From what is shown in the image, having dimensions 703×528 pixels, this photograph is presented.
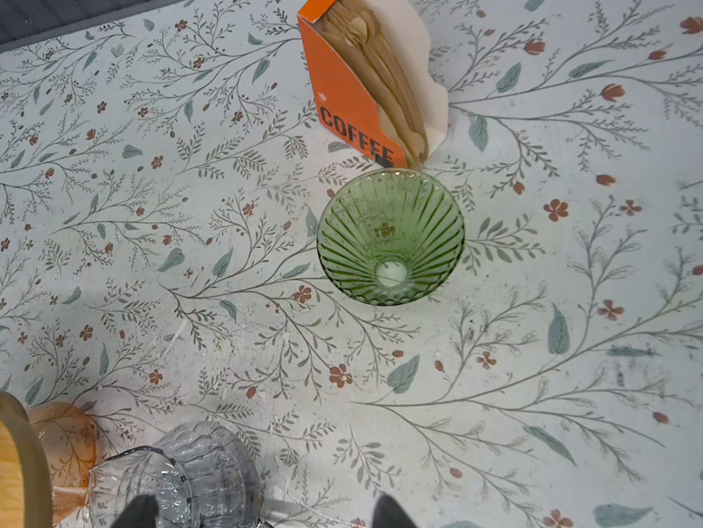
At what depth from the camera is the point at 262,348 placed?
1.155 ft

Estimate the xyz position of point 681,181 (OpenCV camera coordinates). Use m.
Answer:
(0.231, -0.054, 0.353)

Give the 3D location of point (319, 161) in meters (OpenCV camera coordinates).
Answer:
(-0.035, -0.095, 0.408)

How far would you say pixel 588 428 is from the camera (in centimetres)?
30.4

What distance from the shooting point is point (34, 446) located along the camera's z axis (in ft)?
0.449

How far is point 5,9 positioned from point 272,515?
81.1 cm

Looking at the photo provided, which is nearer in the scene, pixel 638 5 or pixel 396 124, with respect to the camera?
pixel 396 124

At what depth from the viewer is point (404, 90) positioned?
0.343 m

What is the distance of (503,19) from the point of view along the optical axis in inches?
16.80

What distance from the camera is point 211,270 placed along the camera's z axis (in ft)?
1.265

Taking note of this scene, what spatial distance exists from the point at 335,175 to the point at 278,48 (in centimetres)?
18.0

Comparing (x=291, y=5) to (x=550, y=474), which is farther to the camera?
(x=291, y=5)

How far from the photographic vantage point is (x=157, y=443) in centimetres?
30.8

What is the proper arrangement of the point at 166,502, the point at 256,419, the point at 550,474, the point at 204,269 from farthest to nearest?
the point at 204,269 → the point at 256,419 → the point at 550,474 → the point at 166,502

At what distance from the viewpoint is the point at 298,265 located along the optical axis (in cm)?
37.5

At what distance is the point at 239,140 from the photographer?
0.434 meters

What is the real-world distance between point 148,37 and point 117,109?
10.8 cm

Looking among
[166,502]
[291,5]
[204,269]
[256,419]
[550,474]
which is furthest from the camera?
[291,5]

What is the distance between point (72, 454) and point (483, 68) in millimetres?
515

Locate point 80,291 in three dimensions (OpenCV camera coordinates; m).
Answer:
(-0.306, 0.028, 0.400)

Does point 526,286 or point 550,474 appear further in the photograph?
point 526,286

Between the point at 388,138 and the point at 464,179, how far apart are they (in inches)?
3.03

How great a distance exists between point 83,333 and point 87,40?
0.425 metres
